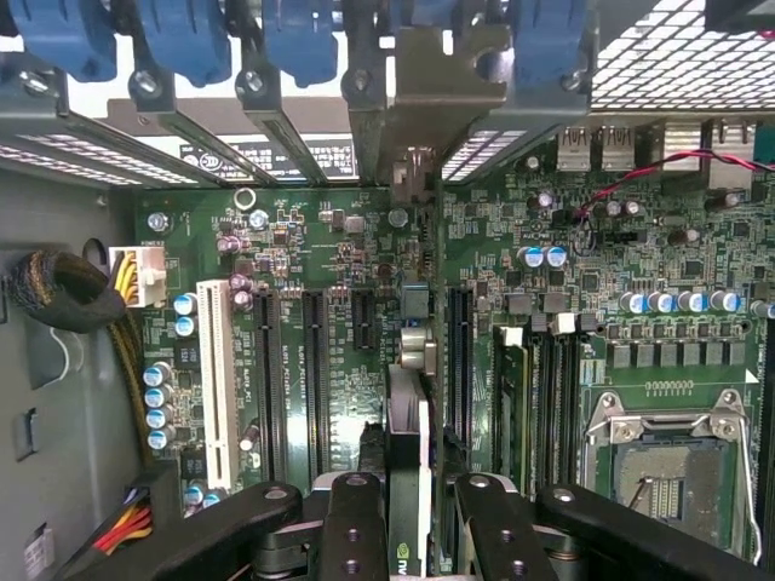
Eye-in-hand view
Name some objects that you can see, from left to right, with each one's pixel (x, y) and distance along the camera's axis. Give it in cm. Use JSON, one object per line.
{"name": "black braided cable", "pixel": [58, 289], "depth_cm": 14.1}
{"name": "blue plastic latch", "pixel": [75, 36], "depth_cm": 7.7}
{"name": "red wire", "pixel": [104, 542], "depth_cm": 16.5}
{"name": "white power connector", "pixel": [150, 274], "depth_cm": 18.3}
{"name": "blue plastic latch", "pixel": [189, 39], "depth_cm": 7.7}
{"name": "blue plastic latch", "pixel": [300, 41], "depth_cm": 7.9}
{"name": "blue plastic latch", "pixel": [547, 34], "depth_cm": 7.9}
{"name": "green motherboard", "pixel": [621, 358], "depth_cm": 20.6}

